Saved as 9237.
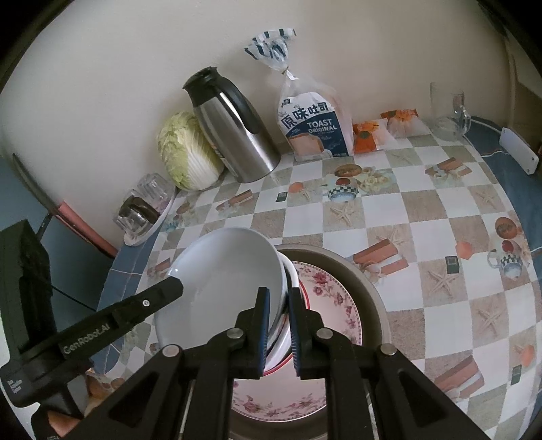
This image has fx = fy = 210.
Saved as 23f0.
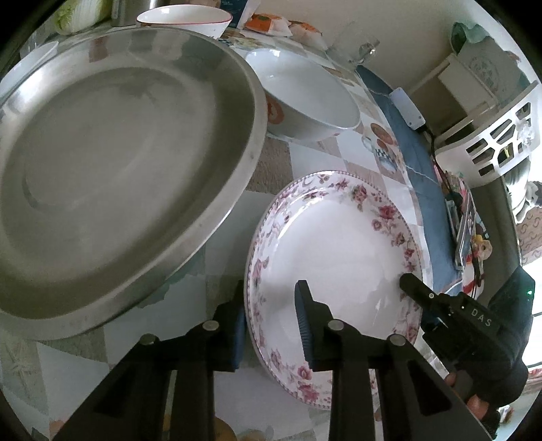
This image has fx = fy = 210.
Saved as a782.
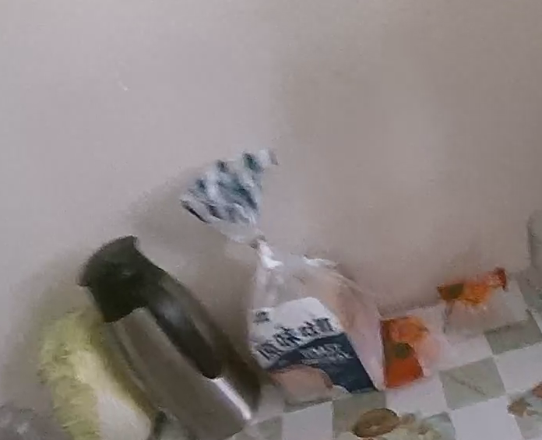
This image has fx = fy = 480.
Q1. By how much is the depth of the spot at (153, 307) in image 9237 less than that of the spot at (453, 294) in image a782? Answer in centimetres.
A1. 42.5 cm

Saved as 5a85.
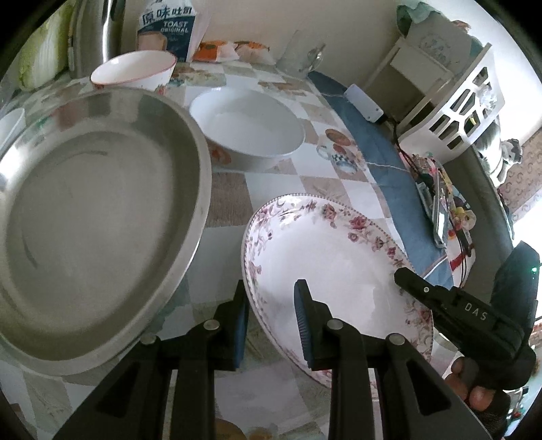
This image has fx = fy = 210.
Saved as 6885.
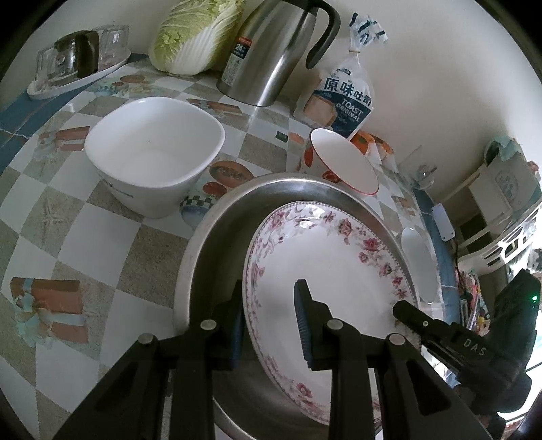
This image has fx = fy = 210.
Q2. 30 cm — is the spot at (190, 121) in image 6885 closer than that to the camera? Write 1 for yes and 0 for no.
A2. 1

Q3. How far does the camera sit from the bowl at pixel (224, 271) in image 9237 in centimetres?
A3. Approximately 17.9 cm

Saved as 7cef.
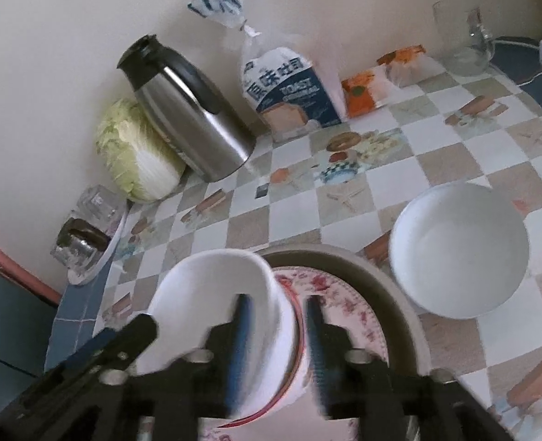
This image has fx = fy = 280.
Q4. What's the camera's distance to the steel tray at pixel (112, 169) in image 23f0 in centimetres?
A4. Approximately 8.8 cm

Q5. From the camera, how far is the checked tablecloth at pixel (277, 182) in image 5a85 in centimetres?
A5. Approximately 22.2 cm

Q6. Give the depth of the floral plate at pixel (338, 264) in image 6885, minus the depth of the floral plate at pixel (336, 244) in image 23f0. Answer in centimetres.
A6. 3.2 cm

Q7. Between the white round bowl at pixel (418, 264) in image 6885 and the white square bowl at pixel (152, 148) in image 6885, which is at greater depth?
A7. The white round bowl

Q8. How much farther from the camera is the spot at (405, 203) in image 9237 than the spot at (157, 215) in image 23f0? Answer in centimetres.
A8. 18.1 cm

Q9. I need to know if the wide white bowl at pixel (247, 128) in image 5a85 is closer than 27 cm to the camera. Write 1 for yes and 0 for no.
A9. 1

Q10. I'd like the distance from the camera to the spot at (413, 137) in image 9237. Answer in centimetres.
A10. Approximately 33.7 cm

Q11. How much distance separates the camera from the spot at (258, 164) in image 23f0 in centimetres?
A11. Approximately 16.1 cm

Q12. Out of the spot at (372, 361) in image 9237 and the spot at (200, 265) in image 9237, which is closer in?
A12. The spot at (372, 361) in image 9237

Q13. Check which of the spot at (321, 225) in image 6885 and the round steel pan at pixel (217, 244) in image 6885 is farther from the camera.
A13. The spot at (321, 225) in image 6885

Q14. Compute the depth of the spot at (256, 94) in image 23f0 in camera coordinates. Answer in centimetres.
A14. Approximately 10.1 cm

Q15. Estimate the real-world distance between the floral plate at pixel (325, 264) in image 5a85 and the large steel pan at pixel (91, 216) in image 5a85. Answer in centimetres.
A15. Approximately 19.5 cm

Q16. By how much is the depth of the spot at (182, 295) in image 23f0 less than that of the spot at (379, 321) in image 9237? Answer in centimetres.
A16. 4.9 cm

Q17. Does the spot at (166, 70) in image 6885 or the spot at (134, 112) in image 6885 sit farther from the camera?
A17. The spot at (166, 70) in image 6885

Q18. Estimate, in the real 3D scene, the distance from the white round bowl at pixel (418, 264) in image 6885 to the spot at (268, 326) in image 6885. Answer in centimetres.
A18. Approximately 26.9 cm

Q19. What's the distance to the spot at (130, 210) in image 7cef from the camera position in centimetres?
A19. Approximately 63.0 cm

